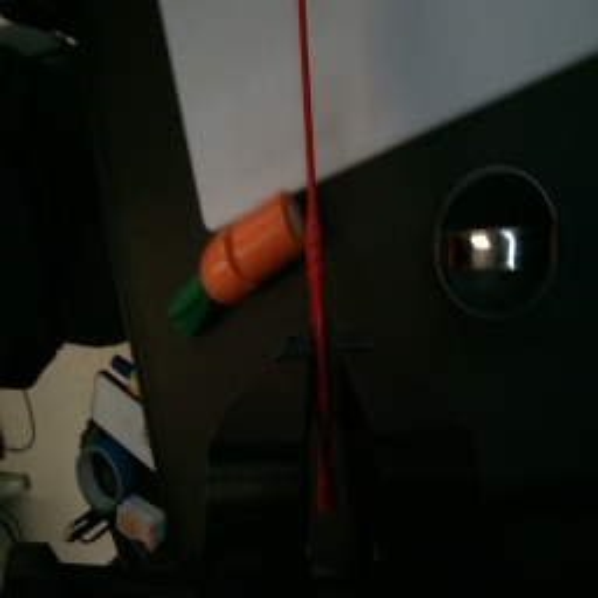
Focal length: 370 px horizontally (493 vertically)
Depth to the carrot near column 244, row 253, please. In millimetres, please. 222
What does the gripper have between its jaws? It has a long, thin red object between its jaws.
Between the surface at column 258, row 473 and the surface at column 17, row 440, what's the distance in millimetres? 1706
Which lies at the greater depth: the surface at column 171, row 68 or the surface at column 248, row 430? surface at column 171, row 68
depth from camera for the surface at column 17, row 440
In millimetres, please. 1357
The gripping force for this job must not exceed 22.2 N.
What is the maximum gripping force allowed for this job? The maximum gripping force allowed is 22.2 N.
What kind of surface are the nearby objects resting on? They are resting on a dark, flat tabletop.
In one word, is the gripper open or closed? Closed
